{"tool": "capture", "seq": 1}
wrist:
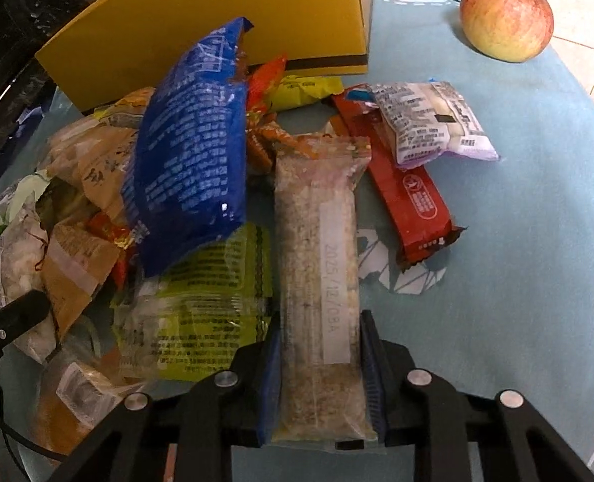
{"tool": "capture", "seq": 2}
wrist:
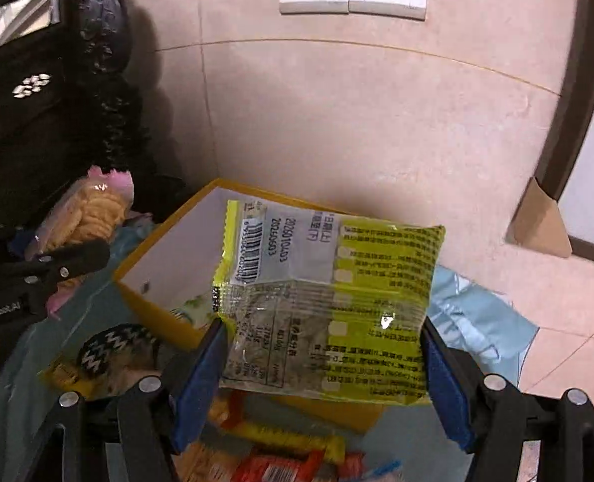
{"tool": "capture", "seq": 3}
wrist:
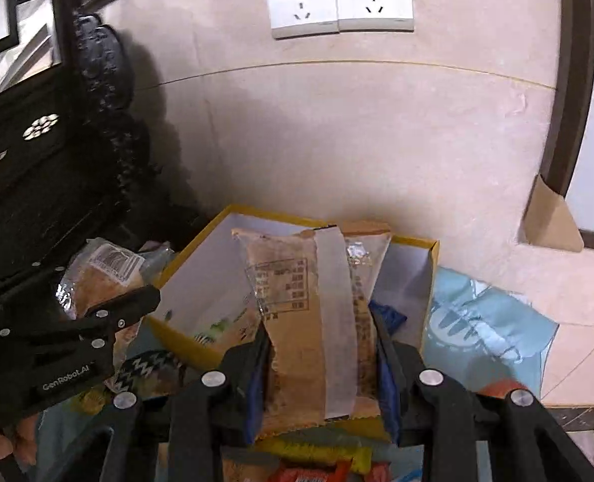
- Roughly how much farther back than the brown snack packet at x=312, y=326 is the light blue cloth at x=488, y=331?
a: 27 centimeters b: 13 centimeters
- a: 27 centimeters
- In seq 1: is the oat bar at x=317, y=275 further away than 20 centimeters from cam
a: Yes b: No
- b: No
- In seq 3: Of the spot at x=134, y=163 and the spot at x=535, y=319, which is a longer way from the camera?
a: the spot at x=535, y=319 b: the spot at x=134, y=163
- b: the spot at x=134, y=163
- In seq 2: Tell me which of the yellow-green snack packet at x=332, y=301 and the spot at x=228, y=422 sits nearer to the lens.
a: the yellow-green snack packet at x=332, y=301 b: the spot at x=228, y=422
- a: the yellow-green snack packet at x=332, y=301
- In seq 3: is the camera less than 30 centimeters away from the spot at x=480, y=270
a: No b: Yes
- a: No
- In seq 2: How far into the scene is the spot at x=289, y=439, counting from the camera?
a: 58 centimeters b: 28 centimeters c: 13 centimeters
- b: 28 centimeters
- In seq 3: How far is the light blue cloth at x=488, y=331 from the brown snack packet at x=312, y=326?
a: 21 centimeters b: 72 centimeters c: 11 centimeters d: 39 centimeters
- d: 39 centimeters
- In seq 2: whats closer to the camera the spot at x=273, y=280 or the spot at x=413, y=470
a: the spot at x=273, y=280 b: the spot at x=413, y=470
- a: the spot at x=273, y=280
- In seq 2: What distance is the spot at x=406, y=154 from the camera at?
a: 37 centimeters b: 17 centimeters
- a: 37 centimeters
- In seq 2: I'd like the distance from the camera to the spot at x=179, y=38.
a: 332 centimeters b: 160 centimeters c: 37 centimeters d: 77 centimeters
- c: 37 centimeters
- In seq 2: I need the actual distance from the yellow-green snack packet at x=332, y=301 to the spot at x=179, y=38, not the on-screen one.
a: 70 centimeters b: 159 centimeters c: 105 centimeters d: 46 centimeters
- d: 46 centimeters
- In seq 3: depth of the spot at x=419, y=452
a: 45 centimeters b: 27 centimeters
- b: 27 centimeters
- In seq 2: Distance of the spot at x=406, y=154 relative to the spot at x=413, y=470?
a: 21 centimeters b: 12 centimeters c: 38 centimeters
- c: 38 centimeters
